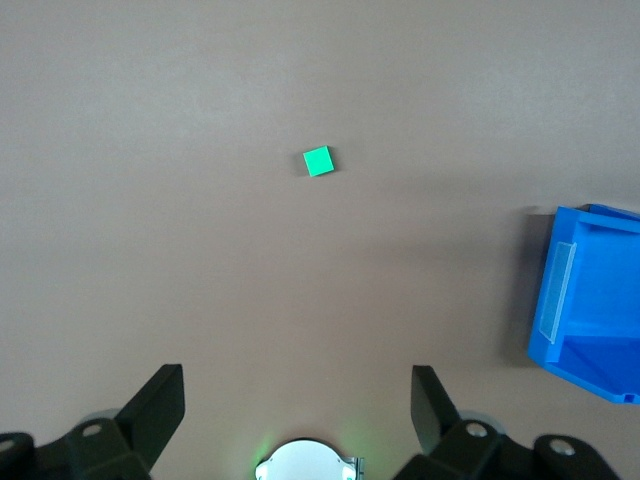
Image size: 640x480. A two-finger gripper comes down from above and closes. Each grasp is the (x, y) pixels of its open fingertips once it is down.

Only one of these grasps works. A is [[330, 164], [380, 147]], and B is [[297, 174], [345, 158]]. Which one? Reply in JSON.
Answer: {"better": "B", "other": "finger_hits_object"}

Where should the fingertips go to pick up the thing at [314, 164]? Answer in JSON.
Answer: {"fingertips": [[301, 166], [336, 154]]}

